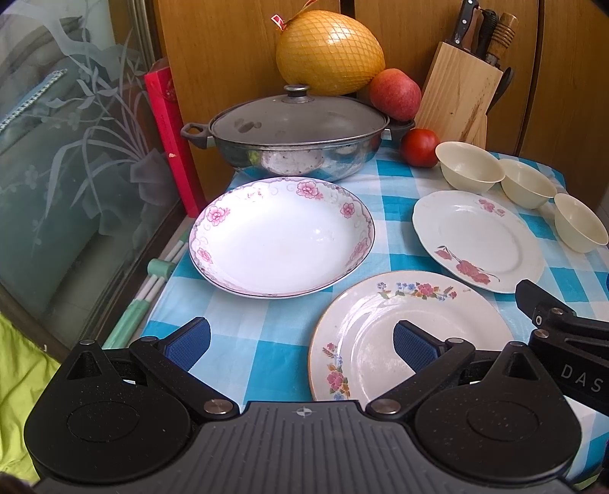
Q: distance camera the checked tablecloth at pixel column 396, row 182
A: 393 mm.
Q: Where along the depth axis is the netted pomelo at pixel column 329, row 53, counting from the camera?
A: 311 mm.
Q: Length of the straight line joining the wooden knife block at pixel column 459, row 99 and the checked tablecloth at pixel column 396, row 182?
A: 191 mm.
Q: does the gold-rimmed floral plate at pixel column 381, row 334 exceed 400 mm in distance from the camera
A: No.
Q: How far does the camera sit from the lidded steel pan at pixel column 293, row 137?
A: 311 mm.
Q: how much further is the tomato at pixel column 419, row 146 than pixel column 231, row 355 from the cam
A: 179 mm.
